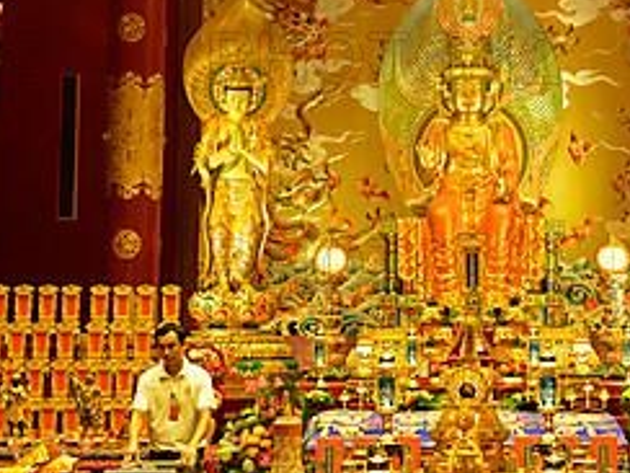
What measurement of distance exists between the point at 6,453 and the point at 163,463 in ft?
7.90

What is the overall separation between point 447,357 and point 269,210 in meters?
3.59

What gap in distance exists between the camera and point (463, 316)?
9.51 m

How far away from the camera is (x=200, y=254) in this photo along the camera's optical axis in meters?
11.8

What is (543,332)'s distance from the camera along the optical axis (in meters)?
10.1

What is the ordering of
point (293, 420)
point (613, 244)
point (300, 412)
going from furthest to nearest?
point (613, 244) → point (300, 412) → point (293, 420)

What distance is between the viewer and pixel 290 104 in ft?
40.4

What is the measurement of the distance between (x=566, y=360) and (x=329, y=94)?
3.74 meters

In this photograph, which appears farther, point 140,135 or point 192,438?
point 140,135

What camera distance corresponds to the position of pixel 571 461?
546 cm

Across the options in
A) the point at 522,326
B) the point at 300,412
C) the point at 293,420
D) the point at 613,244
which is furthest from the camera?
the point at 613,244

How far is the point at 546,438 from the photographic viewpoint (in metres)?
5.52

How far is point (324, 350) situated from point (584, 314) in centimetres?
318

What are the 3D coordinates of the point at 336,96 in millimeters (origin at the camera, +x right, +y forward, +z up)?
(169, 12305, 1084)

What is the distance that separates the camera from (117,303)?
10.1 metres

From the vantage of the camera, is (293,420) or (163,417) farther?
(163,417)

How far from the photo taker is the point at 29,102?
12.0m

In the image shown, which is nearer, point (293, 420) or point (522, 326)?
point (293, 420)

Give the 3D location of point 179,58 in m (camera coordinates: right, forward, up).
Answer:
(-1.05, 12.32, 1.38)

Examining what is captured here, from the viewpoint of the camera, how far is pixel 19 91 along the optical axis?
1201 cm

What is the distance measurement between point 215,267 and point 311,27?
2213 millimetres

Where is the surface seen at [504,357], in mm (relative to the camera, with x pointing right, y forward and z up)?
(1151, 9600, -737)

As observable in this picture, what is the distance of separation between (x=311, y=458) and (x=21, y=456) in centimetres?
274
